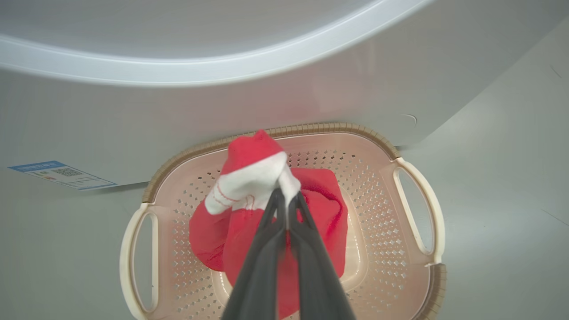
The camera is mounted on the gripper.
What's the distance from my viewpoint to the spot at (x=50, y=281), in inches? About 10.4 inches from the camera.
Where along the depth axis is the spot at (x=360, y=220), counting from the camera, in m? 0.254 meters.
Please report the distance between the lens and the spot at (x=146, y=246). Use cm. Its depth is about 27.5 centimeters.
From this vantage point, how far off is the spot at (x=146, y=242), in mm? Depth: 276 millimeters.
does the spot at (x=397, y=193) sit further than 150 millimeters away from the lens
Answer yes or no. Yes.
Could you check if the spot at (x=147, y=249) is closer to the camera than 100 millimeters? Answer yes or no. No.
